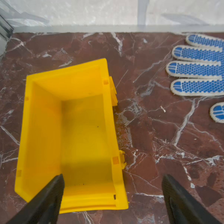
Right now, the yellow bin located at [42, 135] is 14.1 centimetres from the gripper tips.
